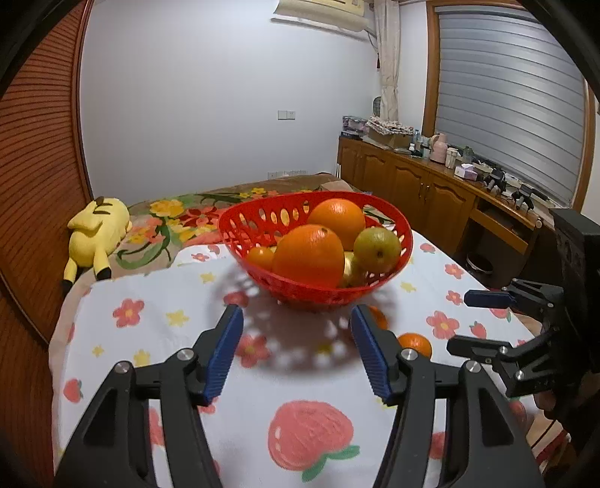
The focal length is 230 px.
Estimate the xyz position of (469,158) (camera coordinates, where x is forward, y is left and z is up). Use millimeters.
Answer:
(1232, -1234, 657)

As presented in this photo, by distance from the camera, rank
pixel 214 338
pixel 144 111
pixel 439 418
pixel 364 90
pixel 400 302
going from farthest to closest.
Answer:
pixel 364 90 > pixel 144 111 > pixel 400 302 > pixel 439 418 > pixel 214 338

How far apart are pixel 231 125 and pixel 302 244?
6.307 ft

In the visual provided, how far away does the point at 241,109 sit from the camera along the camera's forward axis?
5.473 feet

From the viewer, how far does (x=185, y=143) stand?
163.4 centimetres

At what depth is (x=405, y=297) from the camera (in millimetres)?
309

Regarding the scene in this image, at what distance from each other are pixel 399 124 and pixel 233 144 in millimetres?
1471

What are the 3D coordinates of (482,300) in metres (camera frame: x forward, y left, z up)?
(0.175, -0.188, -0.052)

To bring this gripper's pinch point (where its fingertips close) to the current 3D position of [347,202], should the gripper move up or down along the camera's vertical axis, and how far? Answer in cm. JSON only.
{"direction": "up", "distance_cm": 10.2}

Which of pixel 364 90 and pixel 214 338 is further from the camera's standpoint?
pixel 364 90

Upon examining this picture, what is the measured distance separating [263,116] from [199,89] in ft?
2.051

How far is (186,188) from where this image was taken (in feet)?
6.089

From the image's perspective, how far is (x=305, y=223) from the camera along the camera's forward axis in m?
0.383

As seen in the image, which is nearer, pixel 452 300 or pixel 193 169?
pixel 452 300

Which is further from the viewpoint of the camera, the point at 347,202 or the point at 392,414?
the point at 347,202

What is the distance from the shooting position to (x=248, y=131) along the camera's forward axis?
5.938 ft

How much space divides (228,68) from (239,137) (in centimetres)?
65.1

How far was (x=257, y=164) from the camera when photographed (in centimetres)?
201.9

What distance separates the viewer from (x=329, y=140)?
7.066 feet

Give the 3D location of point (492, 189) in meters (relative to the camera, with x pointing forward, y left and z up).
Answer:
(1.014, -1.201, 0.368)

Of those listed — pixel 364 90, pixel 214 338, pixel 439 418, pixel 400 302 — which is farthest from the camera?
pixel 364 90

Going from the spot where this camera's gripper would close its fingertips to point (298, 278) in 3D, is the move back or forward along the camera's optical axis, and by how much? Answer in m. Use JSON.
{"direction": "forward", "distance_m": 0.087}

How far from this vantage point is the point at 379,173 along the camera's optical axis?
1766mm

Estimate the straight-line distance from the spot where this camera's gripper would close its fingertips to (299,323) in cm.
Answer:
14.7

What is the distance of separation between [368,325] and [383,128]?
184.4 centimetres

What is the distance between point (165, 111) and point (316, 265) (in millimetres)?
1978

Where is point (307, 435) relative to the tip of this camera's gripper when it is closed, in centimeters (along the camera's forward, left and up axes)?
(2.5, -0.8, -13.1)
